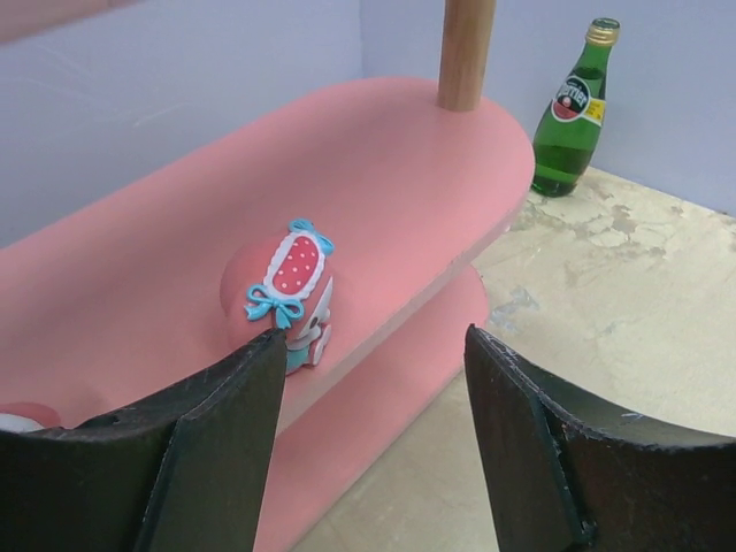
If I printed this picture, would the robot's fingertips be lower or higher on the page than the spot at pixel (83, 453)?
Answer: higher
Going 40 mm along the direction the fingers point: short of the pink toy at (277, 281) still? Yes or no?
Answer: no
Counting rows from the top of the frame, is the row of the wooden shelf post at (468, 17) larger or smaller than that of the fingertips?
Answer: smaller
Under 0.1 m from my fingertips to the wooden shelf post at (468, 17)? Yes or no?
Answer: no
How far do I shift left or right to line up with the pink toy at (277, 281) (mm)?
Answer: left 34 mm
